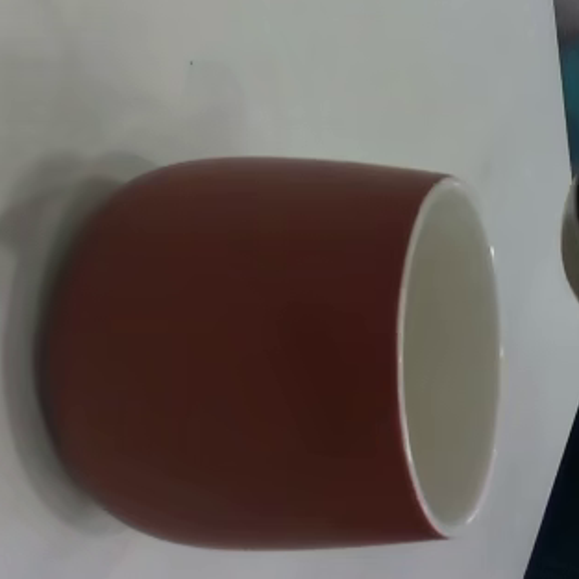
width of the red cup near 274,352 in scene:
11.1 cm
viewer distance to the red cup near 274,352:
22.4 cm
